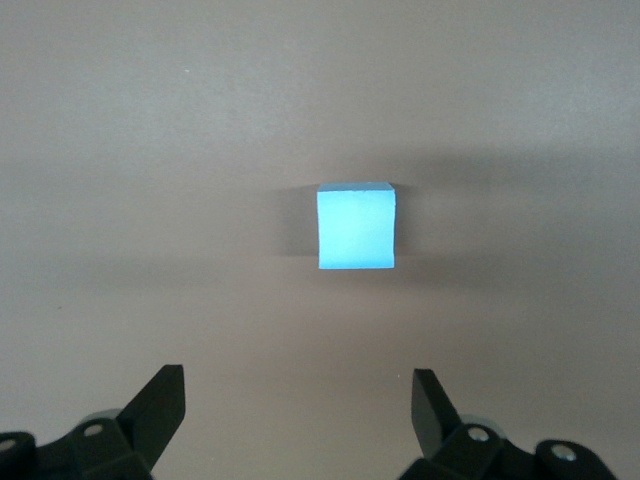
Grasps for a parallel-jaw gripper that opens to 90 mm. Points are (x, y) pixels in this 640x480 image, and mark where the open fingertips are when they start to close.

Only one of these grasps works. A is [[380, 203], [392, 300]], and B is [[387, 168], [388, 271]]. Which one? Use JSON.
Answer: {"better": "B", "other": "finger_hits_object"}

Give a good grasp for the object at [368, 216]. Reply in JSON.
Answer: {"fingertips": [[308, 224], [403, 221]]}

